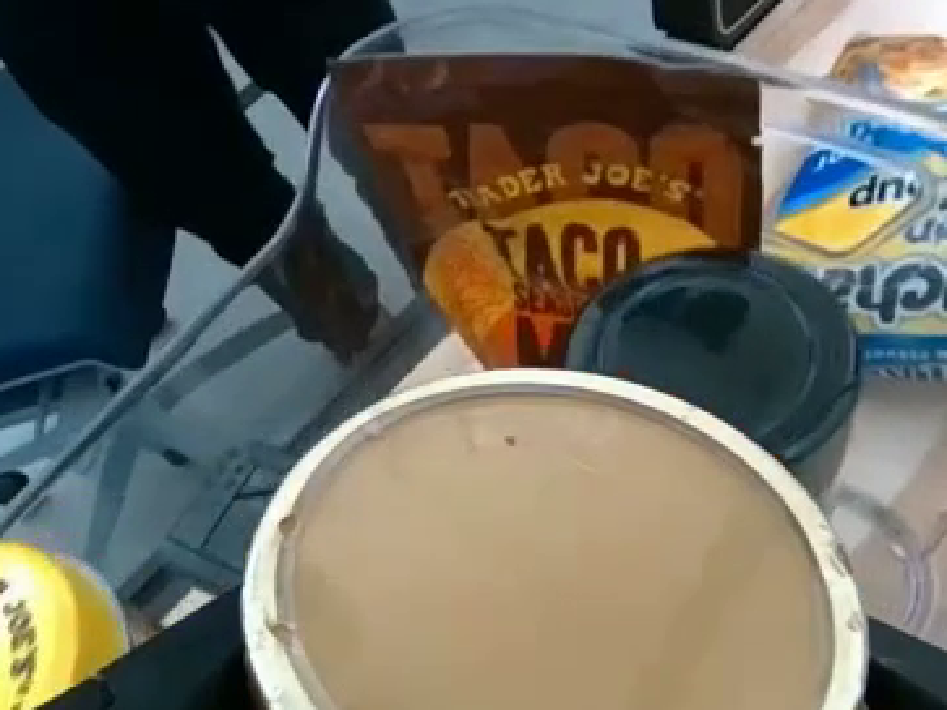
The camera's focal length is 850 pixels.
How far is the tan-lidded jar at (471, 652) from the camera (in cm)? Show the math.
Real size ≈ 5.6 cm
Edges: (250, 657), (865, 645)
Apparent size = sqrt((865 - 250)^2 + (657 - 645)^2) = 615 px
Distance from the camera = focal length * real size / apparent size = 850 * 5.6 / 615 = 7.7 cm
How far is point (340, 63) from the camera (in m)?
0.156
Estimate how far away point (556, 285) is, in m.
0.182
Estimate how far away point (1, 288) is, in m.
0.858
